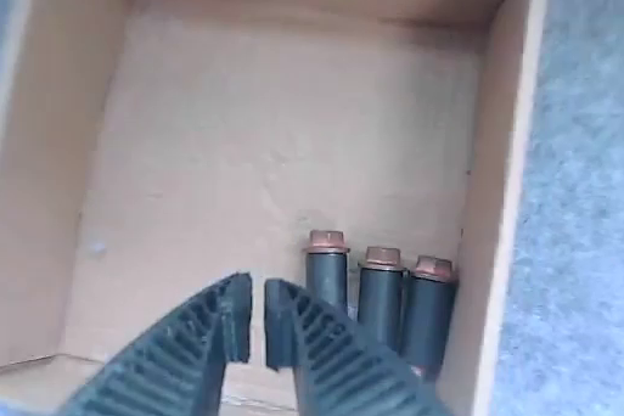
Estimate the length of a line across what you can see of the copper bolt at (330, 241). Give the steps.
Physical span ≈ 1.5 cm
Opposite edges: (309, 241), (343, 241)
Apparent span = 343 - 309 = 34 px
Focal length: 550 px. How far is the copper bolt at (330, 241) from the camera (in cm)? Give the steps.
Distance from the camera = focal length * physical span / apparent span = 550 * 1.5 / 34 = 24.3 cm
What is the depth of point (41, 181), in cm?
24.3
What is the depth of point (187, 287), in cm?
26.4
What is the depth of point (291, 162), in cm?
26.1
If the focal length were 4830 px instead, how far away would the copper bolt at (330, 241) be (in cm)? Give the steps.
Distance from the camera = focal length * physical span / apparent span = 4830 * 1.5 / 34 = 213.1 cm
